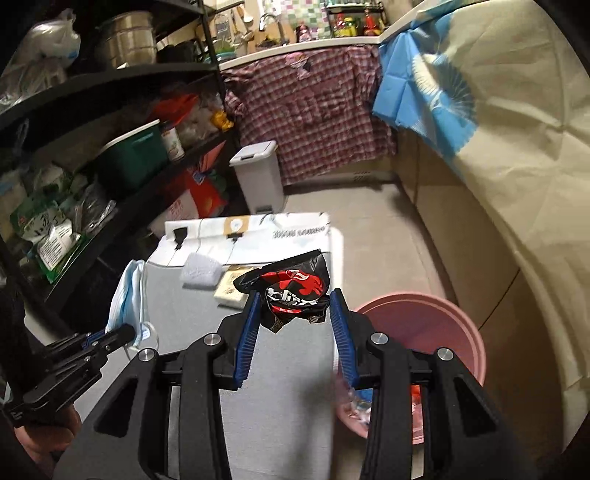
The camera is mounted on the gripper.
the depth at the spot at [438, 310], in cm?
31.6cm

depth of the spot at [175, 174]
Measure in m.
0.647m

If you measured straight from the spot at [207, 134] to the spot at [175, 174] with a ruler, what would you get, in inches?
17.6in

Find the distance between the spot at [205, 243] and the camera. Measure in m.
0.500m

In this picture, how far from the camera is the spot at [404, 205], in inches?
40.0in

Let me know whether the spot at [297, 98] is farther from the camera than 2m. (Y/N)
N

